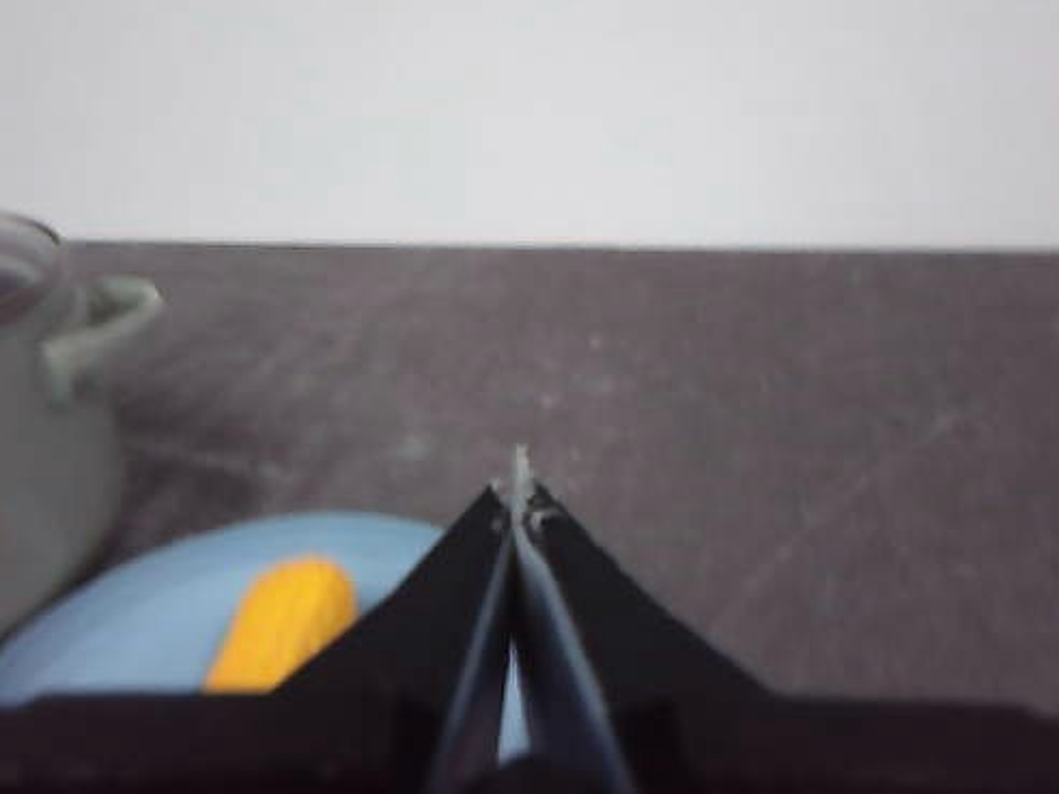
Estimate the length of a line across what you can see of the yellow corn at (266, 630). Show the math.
Physical size ≈ 6.2 cm
Endpoints: (204, 681), (342, 570)
Apparent size = √((342 - 204)² + (681 - 570)²) = 177 px
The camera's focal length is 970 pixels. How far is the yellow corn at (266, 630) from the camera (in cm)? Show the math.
Depth = focal length · physical size / apparent size = 970 · 6.2 / 177 = 34.0 cm
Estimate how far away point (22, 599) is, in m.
0.356
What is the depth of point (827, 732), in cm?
5.6
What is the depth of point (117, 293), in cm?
41.1
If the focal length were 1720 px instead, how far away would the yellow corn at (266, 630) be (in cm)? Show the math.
Depth = focal length · physical size / apparent size = 1720 · 6.2 / 177 = 60.2 cm
